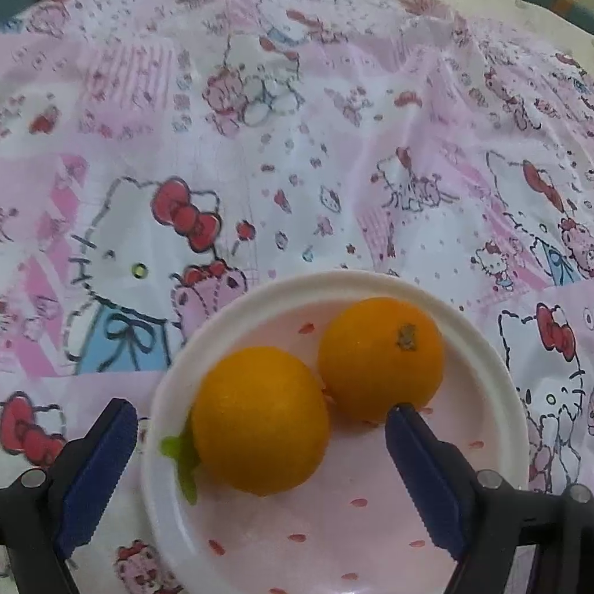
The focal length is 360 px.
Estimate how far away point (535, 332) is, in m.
0.185
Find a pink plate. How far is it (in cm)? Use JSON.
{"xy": [333, 564], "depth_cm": 14.3}
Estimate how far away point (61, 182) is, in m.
0.213
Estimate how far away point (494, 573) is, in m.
0.039
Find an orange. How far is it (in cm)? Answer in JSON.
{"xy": [259, 415], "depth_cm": 12.8}
